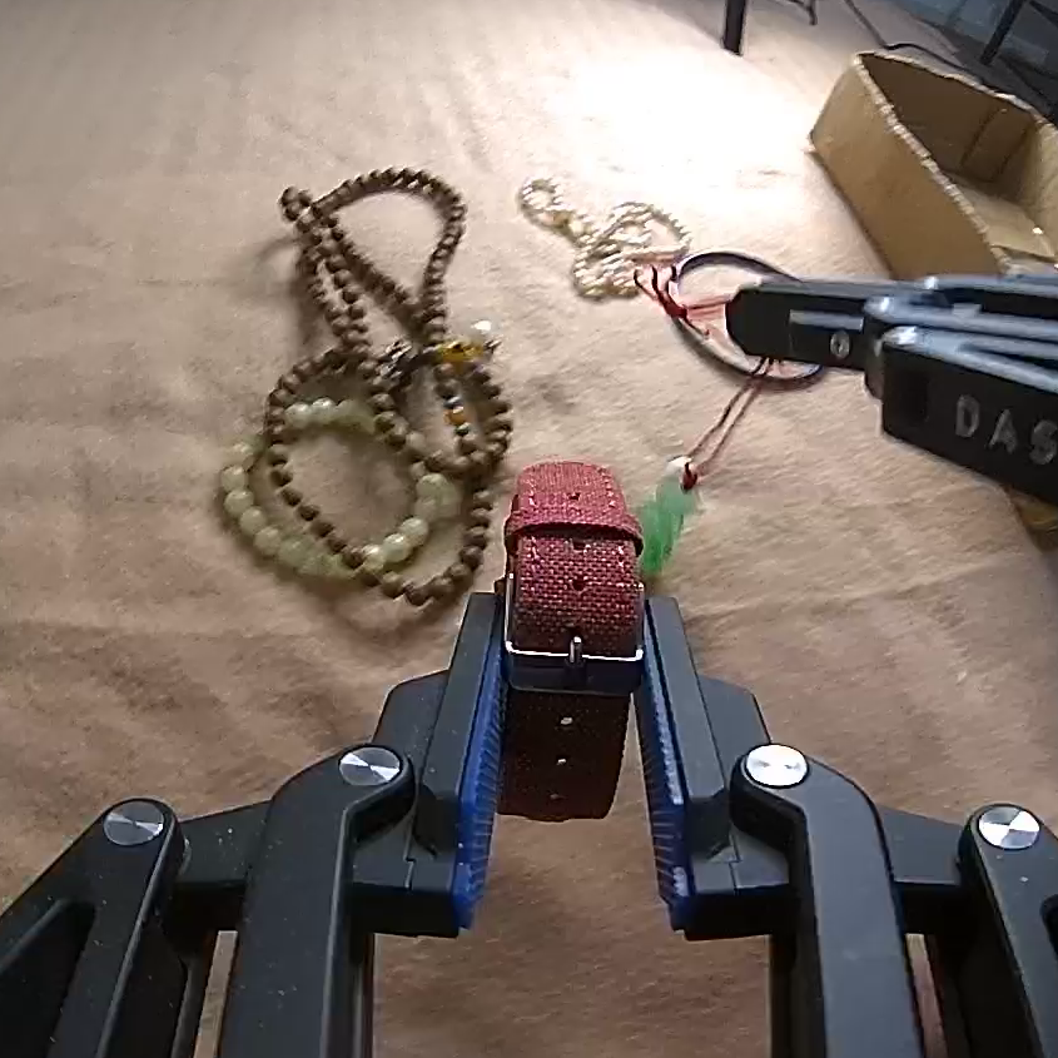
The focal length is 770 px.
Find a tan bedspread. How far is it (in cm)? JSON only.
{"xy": [51, 602], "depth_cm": 16.8}
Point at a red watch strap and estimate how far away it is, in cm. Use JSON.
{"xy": [574, 540], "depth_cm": 11.4}
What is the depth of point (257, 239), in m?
0.260
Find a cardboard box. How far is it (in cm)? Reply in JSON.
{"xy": [1026, 212], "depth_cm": 41.6}
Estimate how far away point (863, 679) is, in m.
0.212
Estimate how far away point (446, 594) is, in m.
0.196
